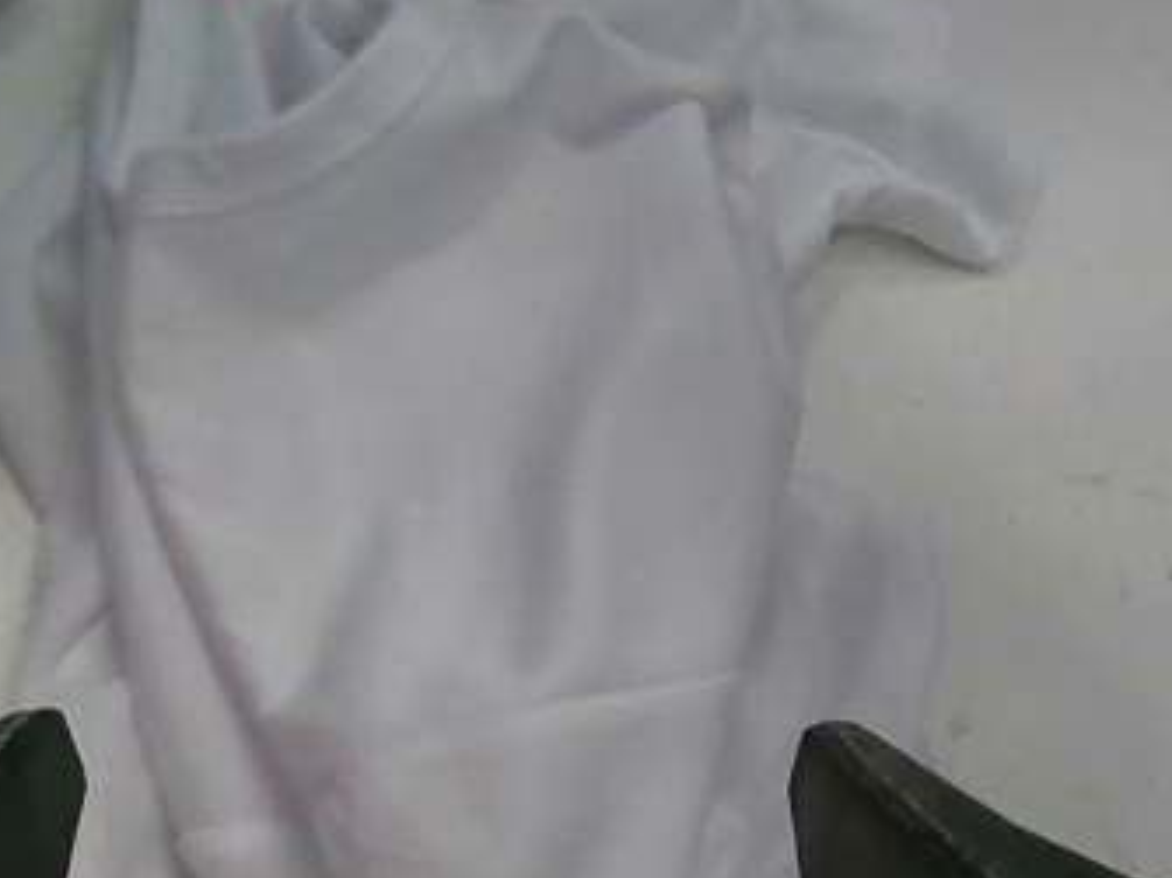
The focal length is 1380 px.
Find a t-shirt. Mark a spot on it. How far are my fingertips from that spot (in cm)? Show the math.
Where the fingertips would meet: at (428, 748), depth ≈ 14.9 cm
T-shirt: at (376, 355), depth ≈ 29.8 cm
Ahead = object depth − fingertip depth = 29.8 − 14.9 = 14.9 cm
Right of the fingertips ≈ -1.7 cm
Down from the fingertips ≈ -6.8 cm
Total distance = √(ahead² + right² + down²) = √(14.9² + (-1.7)² + (-6.8)²) = 16.5 cm
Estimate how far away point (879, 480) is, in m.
0.379
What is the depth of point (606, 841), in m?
0.261
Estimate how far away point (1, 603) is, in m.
0.290
